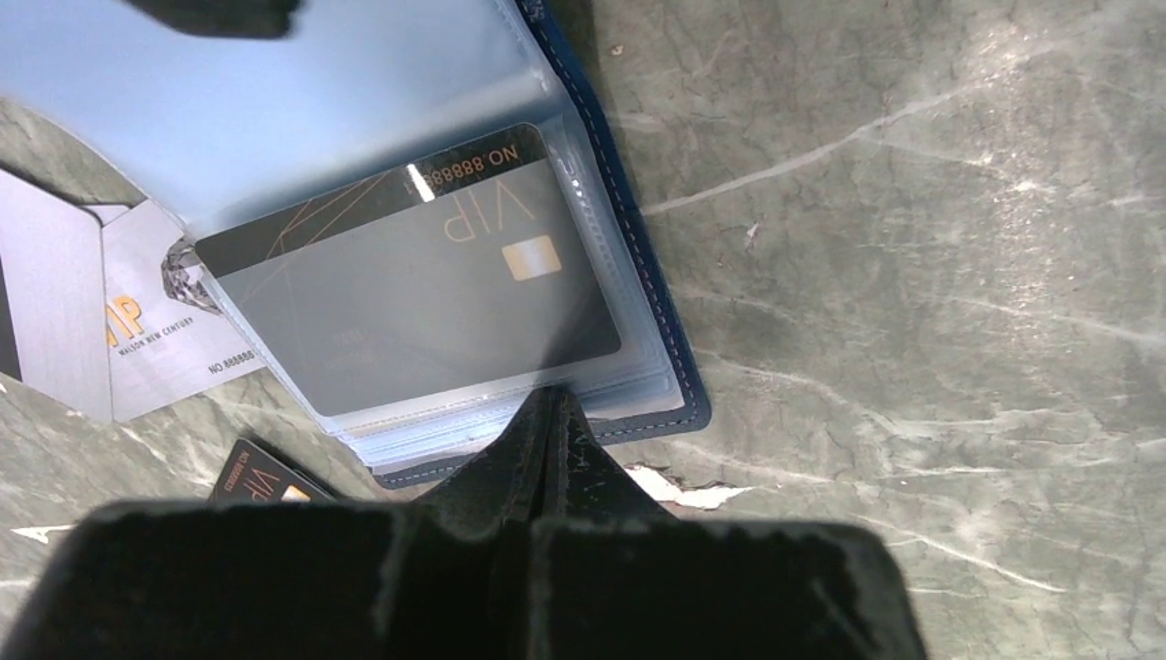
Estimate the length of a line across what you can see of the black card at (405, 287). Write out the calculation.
Actual size: about 5.3 cm
Endpoints: (368, 179), (441, 390)
Apparent size = sqrt((441 - 368)^2 + (390 - 179)^2) = 223 px
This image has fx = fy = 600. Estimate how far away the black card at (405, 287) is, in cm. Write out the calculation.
Distance = focal length * actual size / apparent size = 600 * 5.3 / 223 = 14.3 cm
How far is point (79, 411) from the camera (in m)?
0.214
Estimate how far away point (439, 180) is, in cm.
11.9
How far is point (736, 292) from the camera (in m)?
0.133
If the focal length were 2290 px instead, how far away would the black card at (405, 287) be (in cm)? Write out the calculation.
Distance = focal length * actual size / apparent size = 2290 * 5.3 / 223 = 54.4 cm
